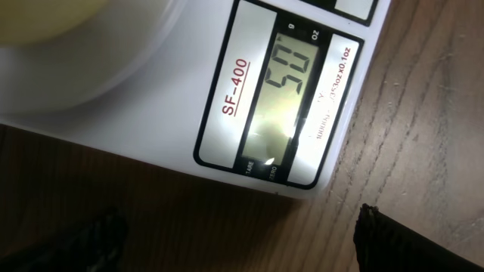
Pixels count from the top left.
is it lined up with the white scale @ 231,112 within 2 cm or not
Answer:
no
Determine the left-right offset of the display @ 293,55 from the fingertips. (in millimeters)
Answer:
I'd say 21 mm to the right.
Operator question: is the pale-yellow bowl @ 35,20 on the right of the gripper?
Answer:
no
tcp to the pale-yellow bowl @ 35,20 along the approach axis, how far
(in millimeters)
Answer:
Still 11 mm.
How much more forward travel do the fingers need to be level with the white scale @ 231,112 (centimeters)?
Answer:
2.3 cm along the approach axis.
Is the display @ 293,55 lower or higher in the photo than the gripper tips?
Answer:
The display @ 293,55 is higher in the photo.
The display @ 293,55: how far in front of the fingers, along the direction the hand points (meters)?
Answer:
I'd say 0.033 m.
